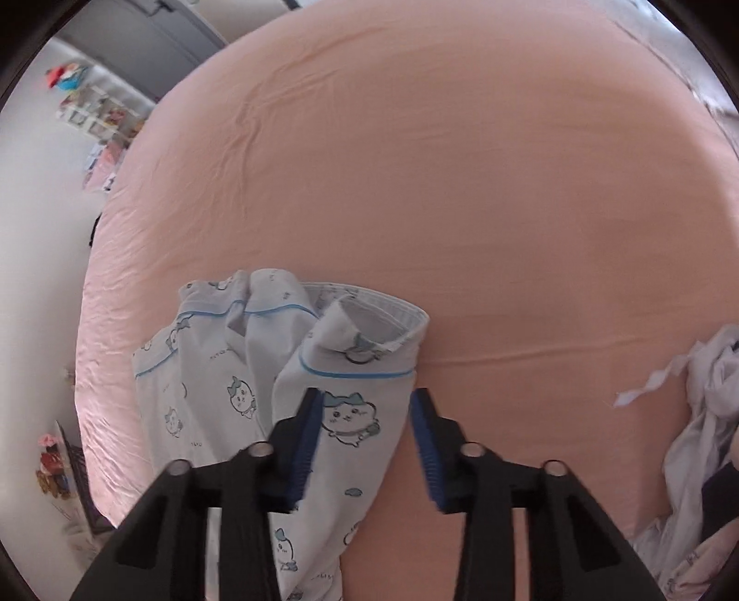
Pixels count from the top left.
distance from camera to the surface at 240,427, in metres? About 0.174 meters from the camera.
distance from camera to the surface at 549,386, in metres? About 0.132 meters from the camera.
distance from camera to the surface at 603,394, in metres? About 0.118 meters from the camera.
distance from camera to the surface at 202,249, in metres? About 0.252 meters from the camera.
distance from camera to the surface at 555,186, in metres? About 0.145 meters from the camera.
